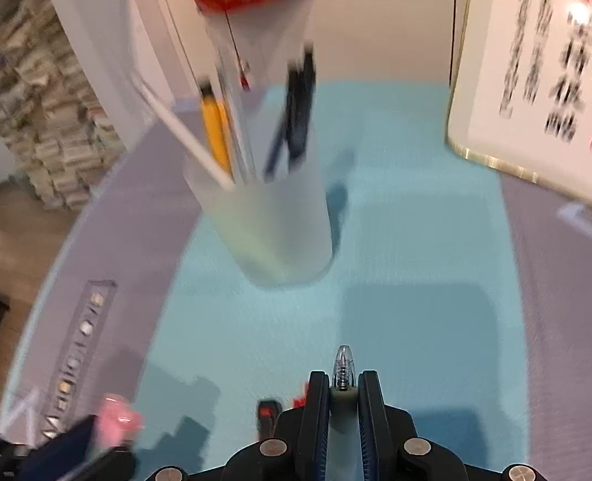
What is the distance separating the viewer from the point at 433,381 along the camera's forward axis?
0.169m

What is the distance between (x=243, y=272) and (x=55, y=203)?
1620 mm

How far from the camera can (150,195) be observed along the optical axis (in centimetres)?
33.3

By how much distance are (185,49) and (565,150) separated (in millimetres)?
695

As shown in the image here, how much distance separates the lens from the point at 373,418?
0.276 feet

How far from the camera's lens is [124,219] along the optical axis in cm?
32.0

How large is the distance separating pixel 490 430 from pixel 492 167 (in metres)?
0.220

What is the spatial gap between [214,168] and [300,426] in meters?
0.147

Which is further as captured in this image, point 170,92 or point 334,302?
point 170,92

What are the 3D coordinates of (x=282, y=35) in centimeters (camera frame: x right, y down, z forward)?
(-3.8, -38.6, 55.9)

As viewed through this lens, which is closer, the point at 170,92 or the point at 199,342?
the point at 199,342

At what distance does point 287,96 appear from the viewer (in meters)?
0.173

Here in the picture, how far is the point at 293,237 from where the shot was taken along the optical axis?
0.634 feet

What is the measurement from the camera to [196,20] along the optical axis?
561 mm

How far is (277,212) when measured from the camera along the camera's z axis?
0.578 feet

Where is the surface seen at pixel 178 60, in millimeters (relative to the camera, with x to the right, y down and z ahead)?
(-262, -395, 637)

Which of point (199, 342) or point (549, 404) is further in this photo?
point (199, 342)
